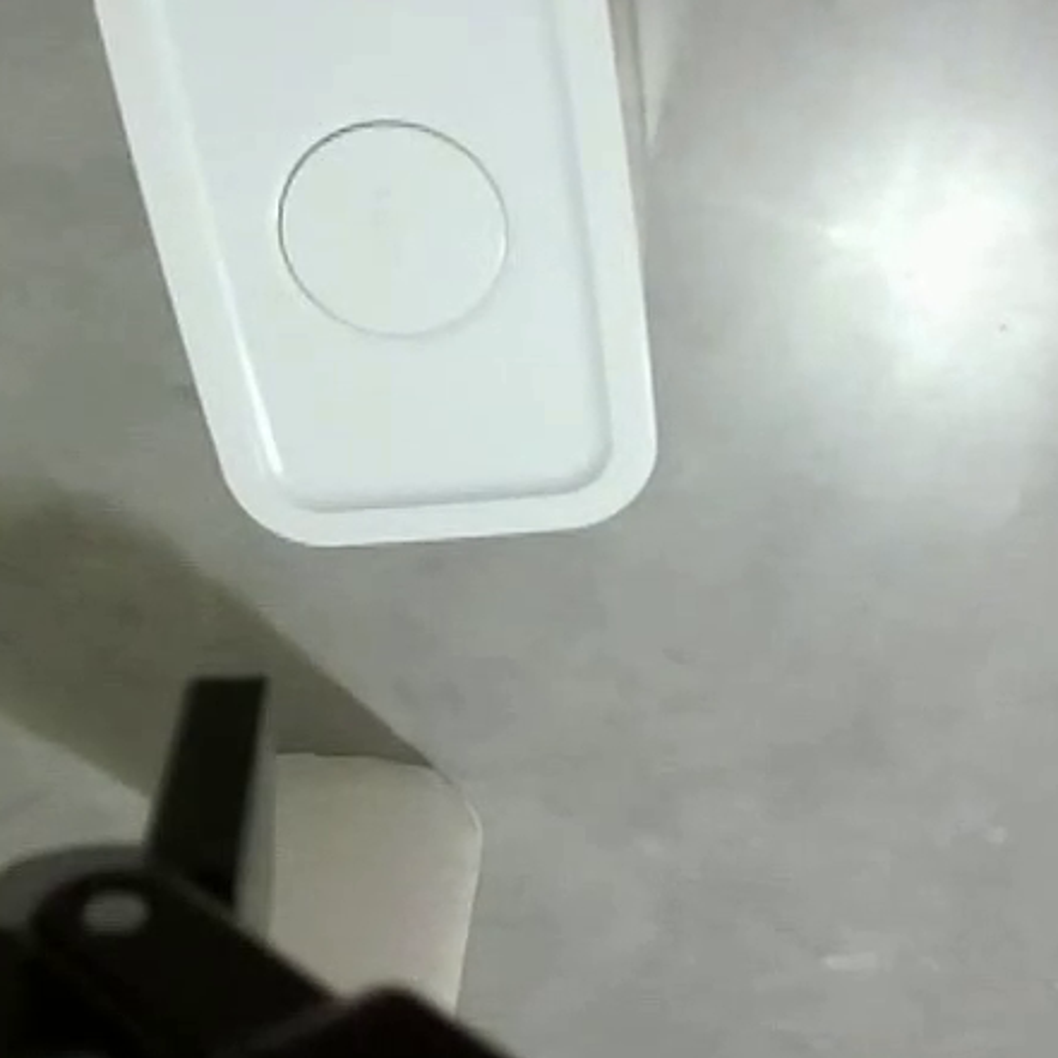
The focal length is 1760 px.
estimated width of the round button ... 0.050 meters.
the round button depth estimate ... 0.385 meters.
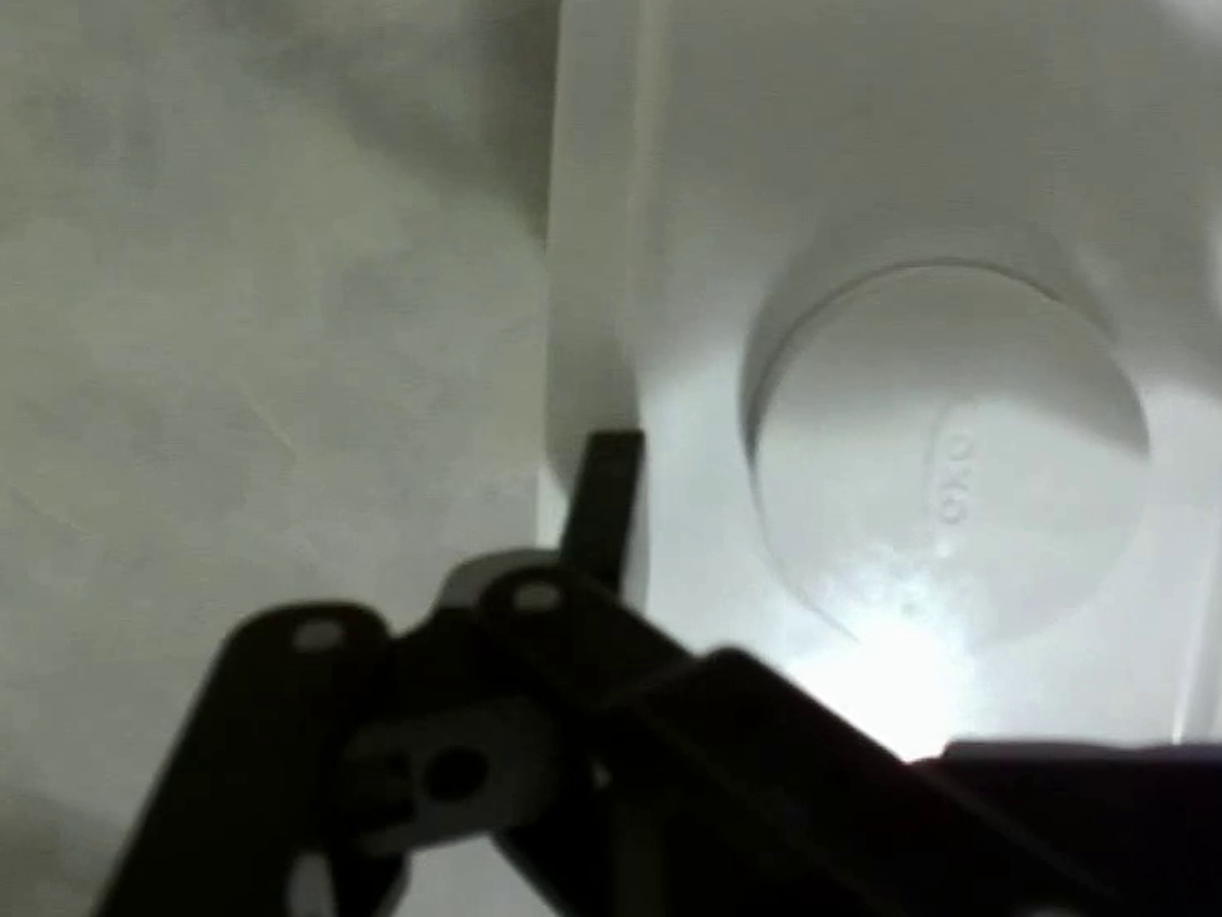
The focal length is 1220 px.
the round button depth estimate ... 0.160 meters.
